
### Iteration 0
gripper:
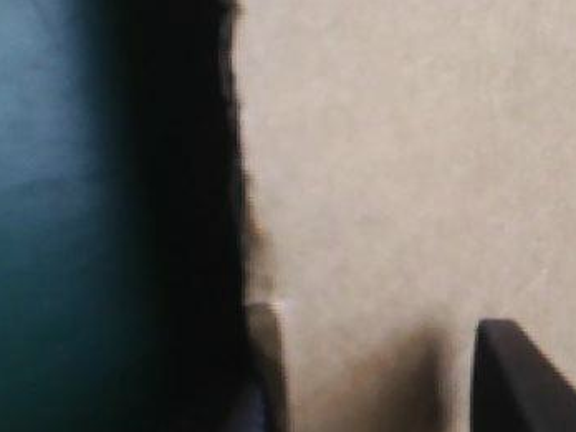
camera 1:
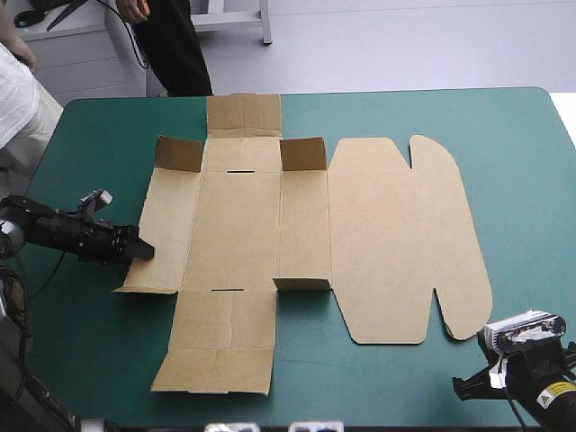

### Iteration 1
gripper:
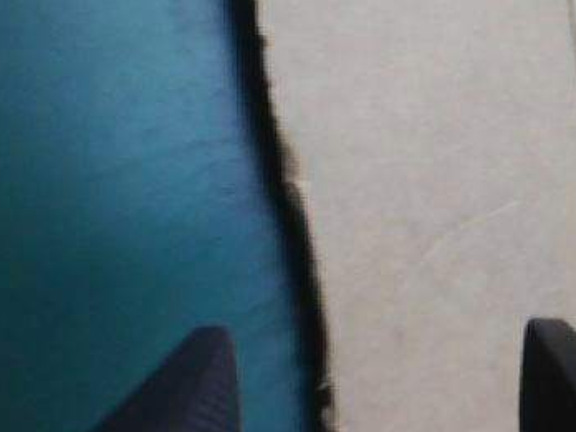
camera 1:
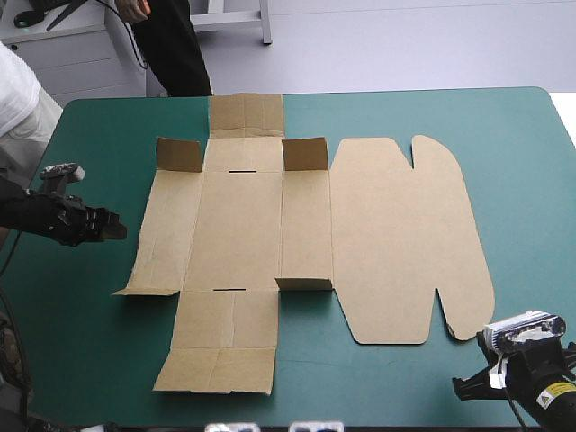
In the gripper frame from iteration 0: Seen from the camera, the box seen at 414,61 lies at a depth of 0.125 m.
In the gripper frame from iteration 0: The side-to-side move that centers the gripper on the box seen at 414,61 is 0.005 m right.
